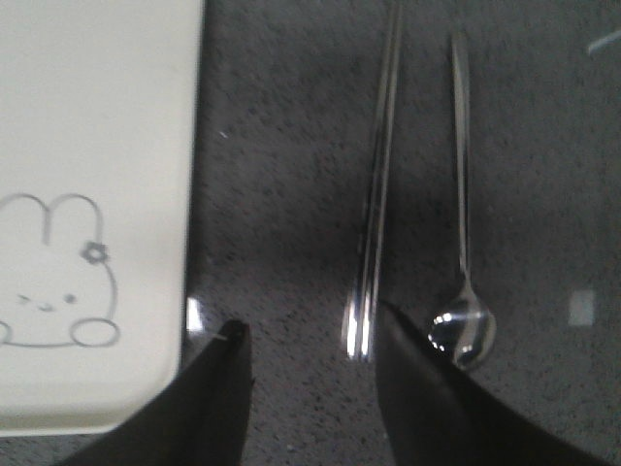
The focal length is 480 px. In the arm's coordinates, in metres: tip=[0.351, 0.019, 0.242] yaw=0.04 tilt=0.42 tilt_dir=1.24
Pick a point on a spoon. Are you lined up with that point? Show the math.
Spoon: at (462, 332)
Where the gripper would land: (279, 295)
Offset right in the image ≈ 0.095 m
Offset up in the image ≈ -0.024 m
Image right, in the arm's axes = (cos(yaw), sin(yaw)) = (cos(0.04), sin(0.04)) = (0.999, 0.040)
Image up, in the arm's axes = (-sin(yaw), cos(yaw)) = (-0.040, 0.999)
Move = offset right × image right + offset up × image up = 0.095 × (0.999, 0.040) + (-0.024) × (-0.040, 0.999) = (0.096, -0.020) m
New position = tip + move = (0.351, 0.019) + (0.096, -0.020) = (0.447, -0.001) m
Length of the move = √(0.096² + (-0.020)²) = 0.098 m
Lined up (within 0.02 m)? 0.098 ≥ 0.02, so no
